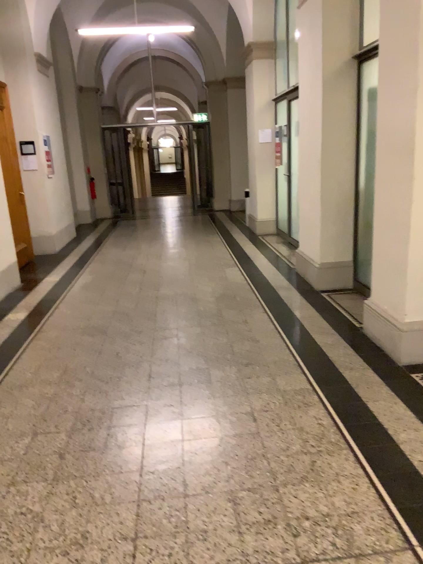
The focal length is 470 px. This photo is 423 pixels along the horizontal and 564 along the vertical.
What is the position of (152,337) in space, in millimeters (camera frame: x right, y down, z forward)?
(-474, 496, 3793)

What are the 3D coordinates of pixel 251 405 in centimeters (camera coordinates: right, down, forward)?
(23, 75, 270)

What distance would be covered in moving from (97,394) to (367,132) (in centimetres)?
330

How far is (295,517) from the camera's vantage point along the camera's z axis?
1.86 m

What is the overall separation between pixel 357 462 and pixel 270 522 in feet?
1.78

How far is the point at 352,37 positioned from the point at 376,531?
407 cm

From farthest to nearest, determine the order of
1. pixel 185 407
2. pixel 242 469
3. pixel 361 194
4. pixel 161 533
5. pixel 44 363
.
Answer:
pixel 361 194 > pixel 44 363 > pixel 185 407 > pixel 242 469 > pixel 161 533

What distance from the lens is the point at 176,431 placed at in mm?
2490

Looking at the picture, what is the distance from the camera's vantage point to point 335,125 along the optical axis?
443 cm

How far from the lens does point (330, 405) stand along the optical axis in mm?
2637

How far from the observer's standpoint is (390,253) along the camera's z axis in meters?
3.18

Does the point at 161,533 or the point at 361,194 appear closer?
the point at 161,533

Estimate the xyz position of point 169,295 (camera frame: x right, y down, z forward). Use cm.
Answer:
(-42, 20, 482)

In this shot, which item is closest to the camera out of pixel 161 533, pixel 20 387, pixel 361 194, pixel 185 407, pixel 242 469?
pixel 161 533

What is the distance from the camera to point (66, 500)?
6.67 feet

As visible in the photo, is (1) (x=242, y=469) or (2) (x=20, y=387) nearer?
(1) (x=242, y=469)

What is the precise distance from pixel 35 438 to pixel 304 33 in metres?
4.38

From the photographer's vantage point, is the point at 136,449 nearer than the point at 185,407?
Yes

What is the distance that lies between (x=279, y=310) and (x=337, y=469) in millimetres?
2148

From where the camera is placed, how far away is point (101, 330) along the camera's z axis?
13.1ft

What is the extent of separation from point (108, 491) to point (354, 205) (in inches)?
141

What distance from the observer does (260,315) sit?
4.14 metres

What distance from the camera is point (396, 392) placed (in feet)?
8.97
